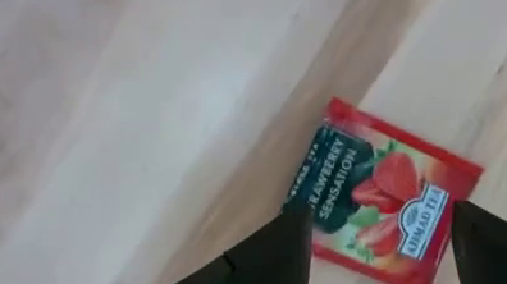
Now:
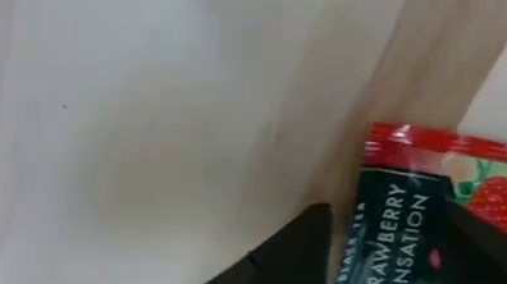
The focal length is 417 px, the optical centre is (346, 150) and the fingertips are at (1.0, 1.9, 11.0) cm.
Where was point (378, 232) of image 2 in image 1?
[322, 166]
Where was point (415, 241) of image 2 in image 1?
[344, 179]
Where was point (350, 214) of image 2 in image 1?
[308, 148]
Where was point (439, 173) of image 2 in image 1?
[365, 139]
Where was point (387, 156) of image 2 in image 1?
[335, 122]
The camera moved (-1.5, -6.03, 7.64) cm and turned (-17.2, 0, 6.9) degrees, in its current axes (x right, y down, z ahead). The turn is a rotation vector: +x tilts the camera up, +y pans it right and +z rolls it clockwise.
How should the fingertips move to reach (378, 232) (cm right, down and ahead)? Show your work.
Same point in image 1: (322, 166)
Lens distortion: small
Corrected for the turn = (322, 166) rotated by (17.2, 0, -6.9) degrees = (316, 41)
Parallax in y = 41 - 232 = -191 px
Pixels from centre = 41 - 150 = -109 px
Depth = (focal length · move down - pixels from centre · move ahead) / parallax = (417 · (-6.03) - (-109) · 7.64) / (-191) = (-2514.51 - (-832.76)) / (-191) = -1681.75 / (-191) = 8.8 cm
Right of the camera = (x - centre x) · depth / focal length = (378 - 346) · 8.8 / 417 = 0.7 cm
Down from the camera = (y - centre y) · depth / focal length = (232 - 150) · 8.8 / 417 = 1.7 cm
From the fingertips = (right, down, depth) - fingertips = (0.7, 1.7, 8.8) - (1.0, 1.9, 11.0) = (-0.3, -0.2, -2.2) cm
Between the fingers? yes
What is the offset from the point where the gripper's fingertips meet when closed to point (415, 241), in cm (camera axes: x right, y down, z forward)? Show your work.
Same point in image 1: (344, 179)
Lens distortion: small
Corrected for the turn = (344, 179) rotated by (17.2, 0, -6.9) degrees = (340, 52)
Parallax in y = 52 - 241 = -189 px
Pixels from centre = 52 - 150 = -98 px
Depth = (focal length · move down - pixels from centre · move ahead) / parallax = (417 · (-6.03) - (-98) · 7.64) / (-189) = (-2514.51 - (-748.72)) / (-189) = -1765.79 / (-189) = 9.3 cm
Right of the camera = (x - centre x) · depth / focal length = (415 - 346) · 9.3 / 417 = 1.5 cm
Down from the camera = (y - centre y) · depth / focal length = (241 - 150) · 9.3 / 417 = 2.0 cm
From the fingertips = (right, down, depth) - fingertips = (1.5, 2.0, 9.3) - (1.0, 1.9, 11.0) = (0.5, 0.1, -1.7) cm
Between the fingers? yes
